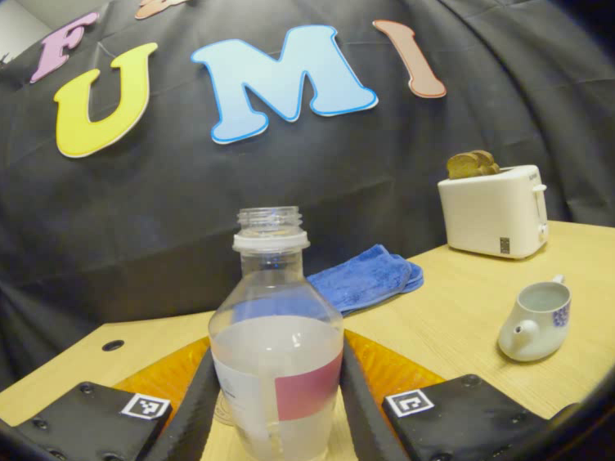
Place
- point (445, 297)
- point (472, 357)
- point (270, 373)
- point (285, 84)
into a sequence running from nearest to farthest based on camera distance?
point (270, 373) → point (472, 357) → point (445, 297) → point (285, 84)

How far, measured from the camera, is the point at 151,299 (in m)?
0.524

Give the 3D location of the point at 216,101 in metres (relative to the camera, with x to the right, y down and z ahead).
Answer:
(-0.186, -0.311, 0.467)

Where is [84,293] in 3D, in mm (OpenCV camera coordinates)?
(-580, 202, 487)

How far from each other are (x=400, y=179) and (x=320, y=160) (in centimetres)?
18.9

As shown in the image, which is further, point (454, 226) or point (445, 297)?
point (454, 226)

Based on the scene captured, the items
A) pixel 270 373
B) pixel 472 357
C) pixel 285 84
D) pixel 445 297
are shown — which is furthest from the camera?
pixel 285 84

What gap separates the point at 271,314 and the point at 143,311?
24.01 inches

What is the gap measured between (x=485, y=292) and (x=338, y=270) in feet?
1.016

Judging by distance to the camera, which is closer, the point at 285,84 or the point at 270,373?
the point at 270,373

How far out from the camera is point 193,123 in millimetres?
467

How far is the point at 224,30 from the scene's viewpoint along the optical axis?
444 millimetres

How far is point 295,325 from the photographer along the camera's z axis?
9.9 cm

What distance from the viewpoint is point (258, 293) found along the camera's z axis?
0.106m

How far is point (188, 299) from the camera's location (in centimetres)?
53.7

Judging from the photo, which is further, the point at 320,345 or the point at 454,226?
the point at 454,226

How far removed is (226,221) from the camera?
0.506 m

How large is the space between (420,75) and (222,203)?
632 millimetres

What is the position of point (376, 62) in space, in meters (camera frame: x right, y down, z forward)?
(0.191, -0.470, 0.512)

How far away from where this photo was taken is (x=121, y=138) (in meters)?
0.446

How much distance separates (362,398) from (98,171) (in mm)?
661

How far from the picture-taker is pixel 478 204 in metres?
0.422

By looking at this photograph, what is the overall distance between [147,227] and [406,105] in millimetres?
680
